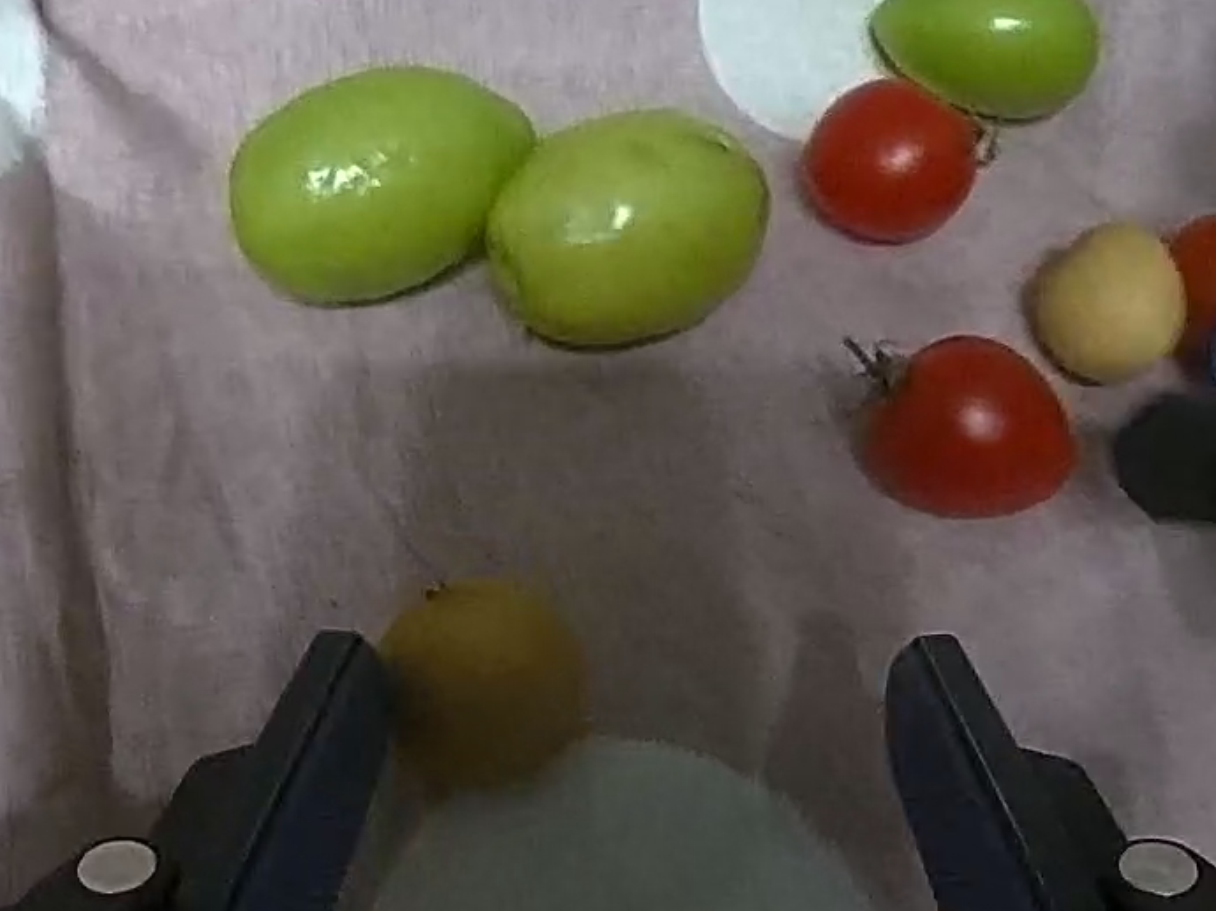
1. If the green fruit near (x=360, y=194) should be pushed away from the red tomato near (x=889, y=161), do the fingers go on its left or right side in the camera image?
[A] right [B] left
A
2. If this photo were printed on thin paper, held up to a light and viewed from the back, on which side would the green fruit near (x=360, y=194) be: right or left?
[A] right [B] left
A
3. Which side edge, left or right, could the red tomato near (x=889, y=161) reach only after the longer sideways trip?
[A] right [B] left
B
